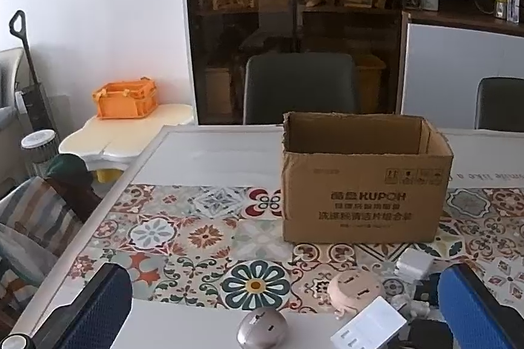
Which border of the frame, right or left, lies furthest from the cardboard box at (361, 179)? Left
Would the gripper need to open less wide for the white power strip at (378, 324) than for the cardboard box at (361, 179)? Yes
